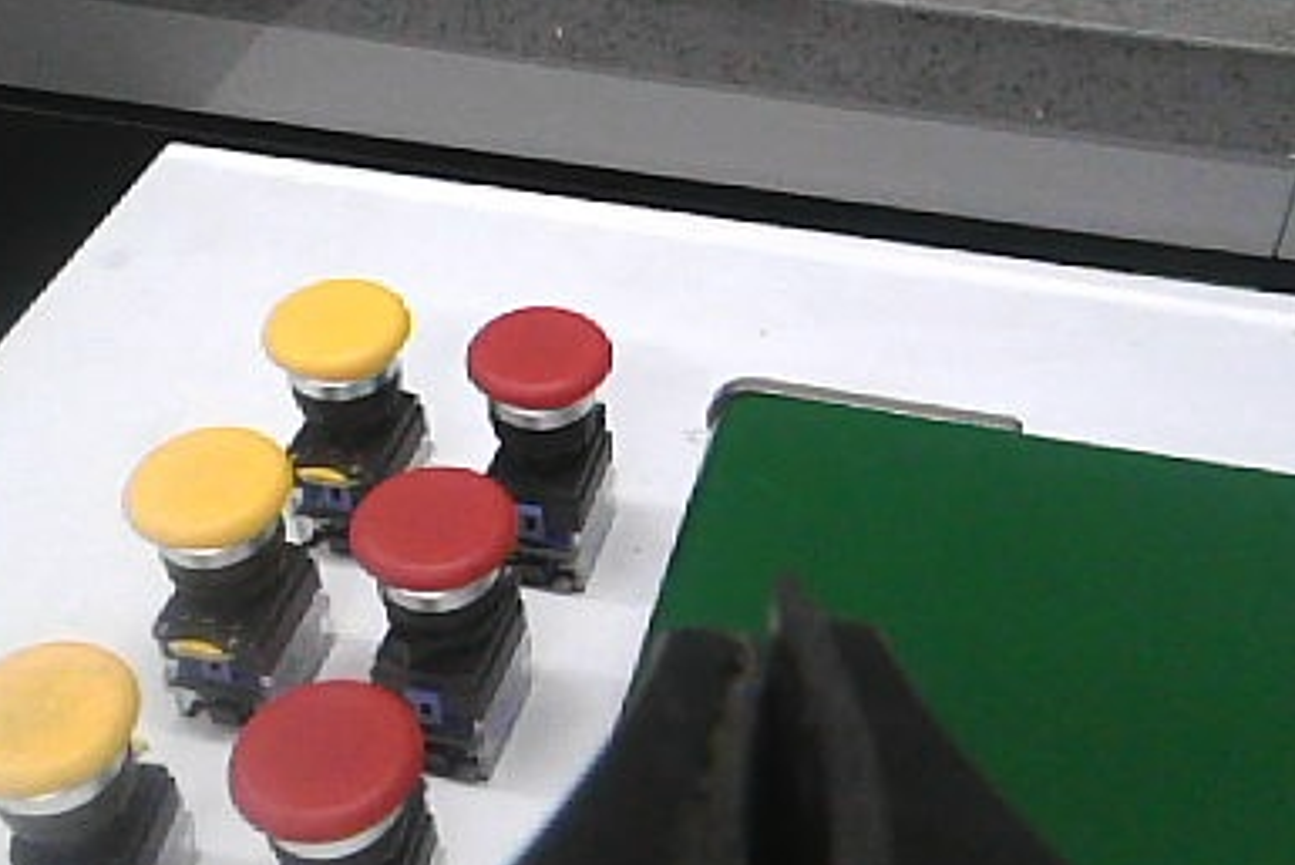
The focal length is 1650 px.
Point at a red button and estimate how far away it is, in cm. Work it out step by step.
Location: (331, 755)
Opposite edges: (230, 762), (422, 762)
Size in the image = 422 - 230 = 192 px
Physical size ≈ 3.8 cm
Depth = focal length * physical size / size in the image = 1650 * 3.8 / 192 = 32.7 cm
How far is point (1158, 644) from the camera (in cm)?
37.0
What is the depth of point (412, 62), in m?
0.598
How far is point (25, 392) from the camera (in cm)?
52.1
